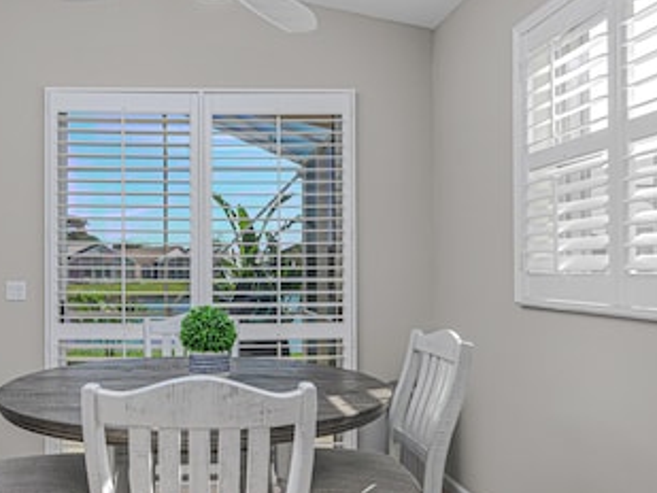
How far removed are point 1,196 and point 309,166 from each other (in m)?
1.80

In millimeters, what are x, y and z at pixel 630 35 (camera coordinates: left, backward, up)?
(-986, -2622, 705)

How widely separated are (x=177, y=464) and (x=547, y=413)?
1998 mm

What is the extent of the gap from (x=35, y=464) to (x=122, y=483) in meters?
0.43

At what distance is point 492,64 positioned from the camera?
3687mm

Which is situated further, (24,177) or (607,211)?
(24,177)

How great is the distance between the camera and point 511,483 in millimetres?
3424

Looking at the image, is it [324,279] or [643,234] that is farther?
[324,279]

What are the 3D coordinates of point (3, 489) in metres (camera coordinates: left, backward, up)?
(1.01, -2.09, -0.76)

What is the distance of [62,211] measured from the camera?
3919 millimetres

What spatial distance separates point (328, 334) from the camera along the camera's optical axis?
4.25m

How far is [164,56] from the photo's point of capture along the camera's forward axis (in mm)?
4096

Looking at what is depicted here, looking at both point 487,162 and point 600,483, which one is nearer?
point 600,483

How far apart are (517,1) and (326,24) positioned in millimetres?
1229

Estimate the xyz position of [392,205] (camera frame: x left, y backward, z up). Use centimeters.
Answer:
(-36, -439, 24)

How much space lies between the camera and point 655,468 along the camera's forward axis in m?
2.44

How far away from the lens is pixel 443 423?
2319 millimetres

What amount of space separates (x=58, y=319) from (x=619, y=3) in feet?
10.0

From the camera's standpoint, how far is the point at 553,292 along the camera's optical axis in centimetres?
308

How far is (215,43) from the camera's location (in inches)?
164

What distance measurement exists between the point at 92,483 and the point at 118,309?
2488 millimetres
